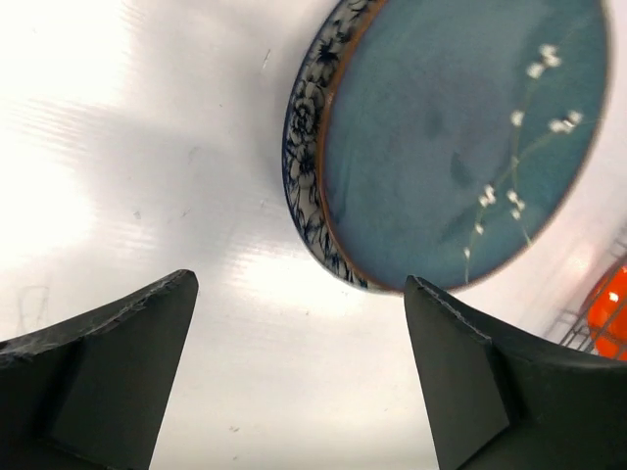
i need the depth for point (x=24, y=422)
Measure in centimetres. Leave out the unit.

6.4

Next, the distance between the round dark-teal ceramic plate seen at (x=440, y=137) and point (x=570, y=330). Measure in centimetres. Leave out the unit.

36.9

distance from camera to the round dark-teal ceramic plate seen at (x=440, y=137), in centimetres? Leave out the unit.

24.3

What's the depth of point (x=233, y=175) in this frame, in centimetres? Leave out the unit.

24.0

Hey, which is nearer the camera, point (x=570, y=330) or point (x=203, y=89)?

point (x=203, y=89)

How much further from the lens than point (x=473, y=407) is point (x=306, y=410), in centimetres? Leave out the unit.

27.8

Tell me if point (x=223, y=223) is nearer to the camera than 40 cm. (Y/N)

Y

So how far is point (x=233, y=175) from point (x=473, y=407), in centimetres? Leave out the unit.

19.3

